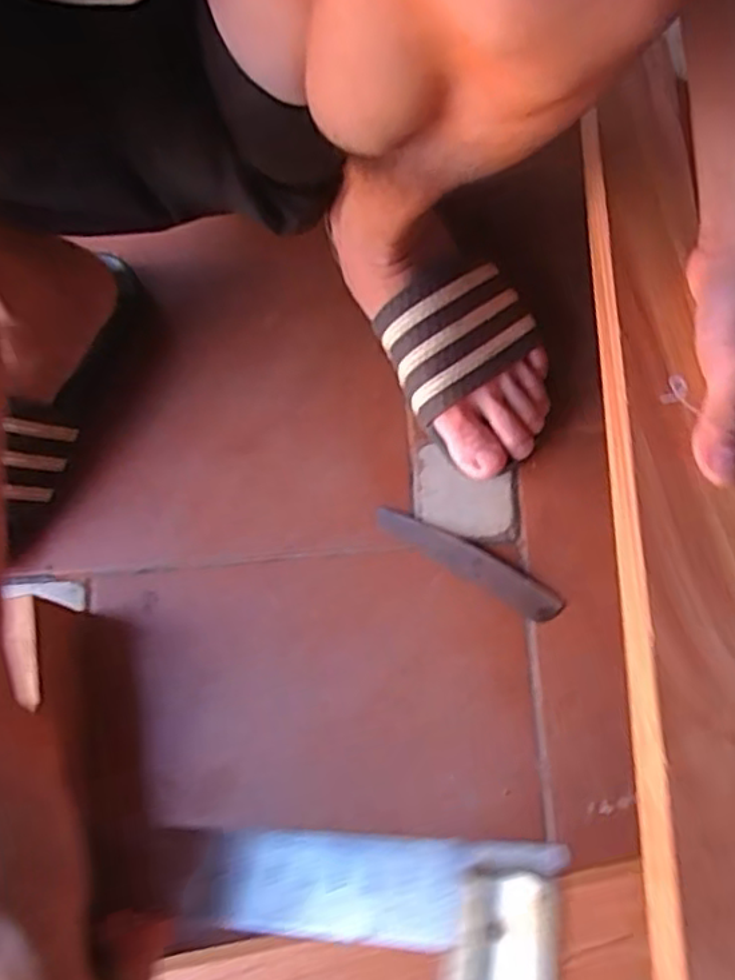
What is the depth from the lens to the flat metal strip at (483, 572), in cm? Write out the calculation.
Opposite edges: (381, 506), (557, 615)
Actual size parallel to the image plane: about 14.3 cm
Apparent size = sqrt((557 - 381)^2 + (615 - 506)^2) = 207 px
Focal length: about 760 px
Distance from the camera = focal length * actual size / apparent size = 760 * 14.3 / 207 = 52.5 cm
